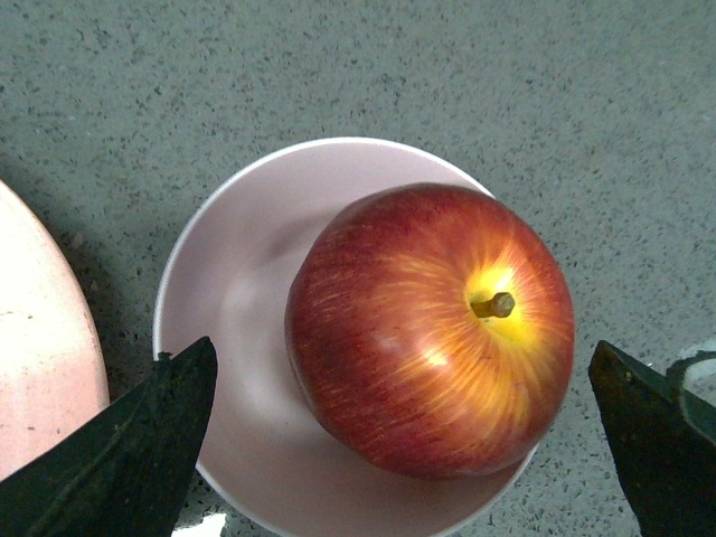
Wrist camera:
### Determine whether the small pale bowl located at (229, 281) or the pink plate located at (39, 358) is closer to the gripper's fingertip. Answer in a sentence.
The small pale bowl is closer.

### What offset, measured in the gripper's frame, separates the fingertips from the dark-red apple located at (431, 329) (m)? Answer in a sentence.
I'd say 0.006m right, 0.009m up and 0.002m back.

